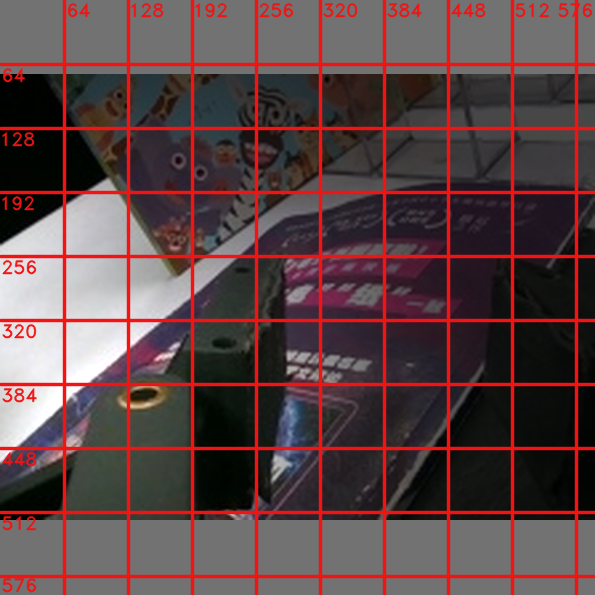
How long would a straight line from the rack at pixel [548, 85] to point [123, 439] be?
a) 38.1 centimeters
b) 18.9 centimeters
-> a) 38.1 centimeters
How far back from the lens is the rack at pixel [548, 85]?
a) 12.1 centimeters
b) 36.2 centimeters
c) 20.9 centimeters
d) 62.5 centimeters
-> b) 36.2 centimeters
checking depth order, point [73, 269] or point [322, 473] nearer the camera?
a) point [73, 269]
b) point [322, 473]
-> b) point [322, 473]
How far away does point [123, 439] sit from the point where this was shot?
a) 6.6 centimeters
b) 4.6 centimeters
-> a) 6.6 centimeters
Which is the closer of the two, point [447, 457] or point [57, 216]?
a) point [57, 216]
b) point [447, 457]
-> b) point [447, 457]
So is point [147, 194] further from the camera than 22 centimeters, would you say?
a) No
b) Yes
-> b) Yes
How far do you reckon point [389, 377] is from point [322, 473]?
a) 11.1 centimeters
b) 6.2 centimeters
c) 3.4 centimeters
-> c) 3.4 centimeters
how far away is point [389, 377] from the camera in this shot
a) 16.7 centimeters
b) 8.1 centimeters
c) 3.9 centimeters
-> a) 16.7 centimeters
